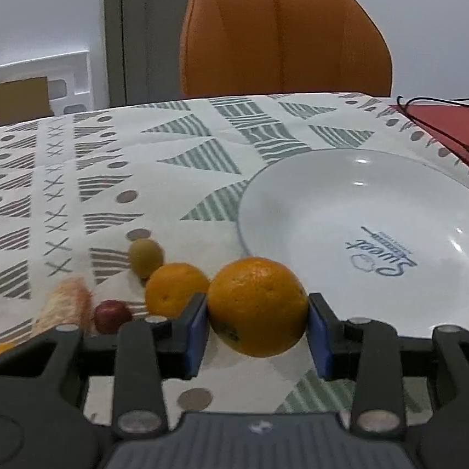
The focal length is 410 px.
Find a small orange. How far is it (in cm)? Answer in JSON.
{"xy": [171, 286], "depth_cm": 21.8}
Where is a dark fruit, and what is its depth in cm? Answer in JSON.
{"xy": [110, 313], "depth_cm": 21.5}
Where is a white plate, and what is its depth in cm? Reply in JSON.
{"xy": [384, 234], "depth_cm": 31.5}
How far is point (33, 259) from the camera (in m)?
0.257
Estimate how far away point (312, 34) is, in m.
0.820
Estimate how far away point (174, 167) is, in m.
0.370
